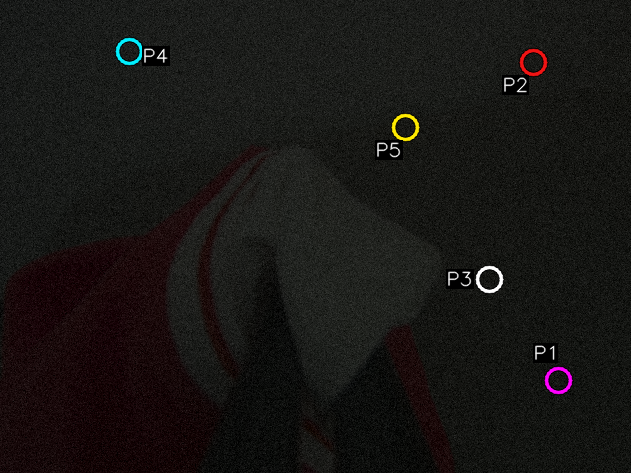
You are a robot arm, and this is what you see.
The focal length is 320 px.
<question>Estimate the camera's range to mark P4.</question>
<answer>34.7 cm.</answer>
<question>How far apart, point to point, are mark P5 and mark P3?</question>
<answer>19.9 cm.</answer>
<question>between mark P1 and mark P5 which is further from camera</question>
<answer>Mark P5.</answer>
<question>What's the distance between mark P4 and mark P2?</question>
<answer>59.4 cm.</answer>
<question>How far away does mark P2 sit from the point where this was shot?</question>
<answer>53.0 cm.</answer>
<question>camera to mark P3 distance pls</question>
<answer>24.5 cm.</answer>
